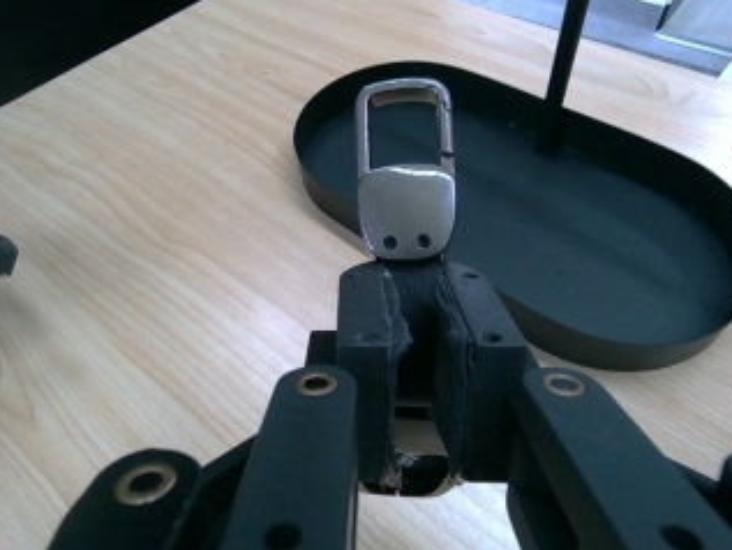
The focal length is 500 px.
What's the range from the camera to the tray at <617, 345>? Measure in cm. ~23.7 cm
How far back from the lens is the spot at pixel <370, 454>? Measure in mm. ~80 mm
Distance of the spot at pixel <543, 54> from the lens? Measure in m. ~0.434 m
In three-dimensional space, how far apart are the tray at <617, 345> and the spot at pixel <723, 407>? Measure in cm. ~6.4 cm
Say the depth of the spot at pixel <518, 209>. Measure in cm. ~32.6 cm
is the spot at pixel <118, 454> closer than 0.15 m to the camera no
